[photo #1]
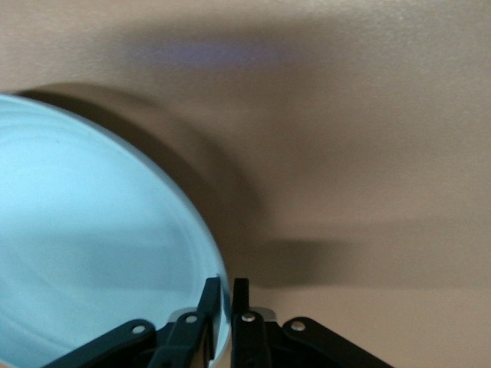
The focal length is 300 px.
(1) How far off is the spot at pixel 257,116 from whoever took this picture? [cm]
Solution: 13.0 centimetres
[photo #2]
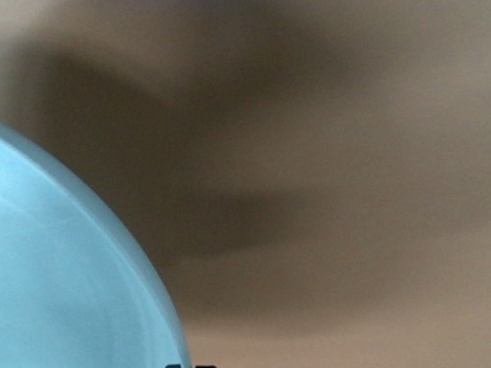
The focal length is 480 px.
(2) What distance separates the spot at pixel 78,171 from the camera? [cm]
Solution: 23.8 centimetres
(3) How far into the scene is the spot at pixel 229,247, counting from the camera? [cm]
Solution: 24.7 centimetres
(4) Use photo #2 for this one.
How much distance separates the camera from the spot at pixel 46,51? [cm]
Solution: 20.7 centimetres
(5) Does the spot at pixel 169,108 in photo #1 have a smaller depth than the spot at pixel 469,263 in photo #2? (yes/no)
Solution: yes
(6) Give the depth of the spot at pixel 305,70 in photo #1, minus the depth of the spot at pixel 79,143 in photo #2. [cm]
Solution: -11.0 centimetres
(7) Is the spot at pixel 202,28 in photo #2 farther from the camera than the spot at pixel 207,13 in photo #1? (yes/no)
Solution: yes
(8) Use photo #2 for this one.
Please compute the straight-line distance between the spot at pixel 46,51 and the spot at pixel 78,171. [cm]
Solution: 6.0 centimetres
